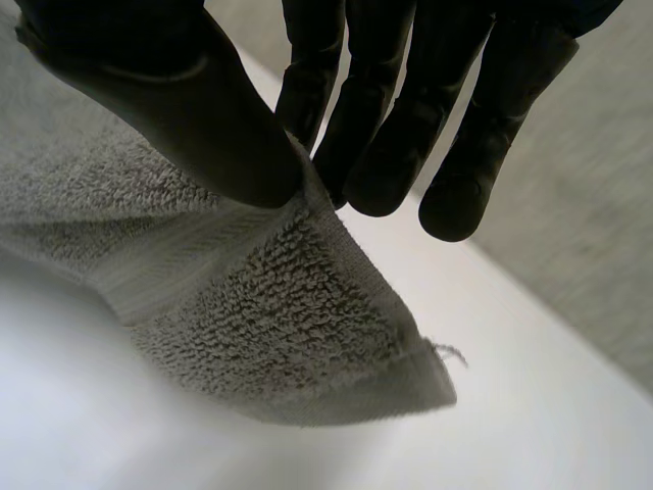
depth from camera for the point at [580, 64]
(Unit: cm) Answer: about 54.0cm
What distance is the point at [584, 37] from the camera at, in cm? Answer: about 53.2cm
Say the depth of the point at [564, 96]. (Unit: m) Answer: about 0.557m
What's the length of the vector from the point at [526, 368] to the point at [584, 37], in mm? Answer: about 440mm
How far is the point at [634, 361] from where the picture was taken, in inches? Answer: about 22.6in
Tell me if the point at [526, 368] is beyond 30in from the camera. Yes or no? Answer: no
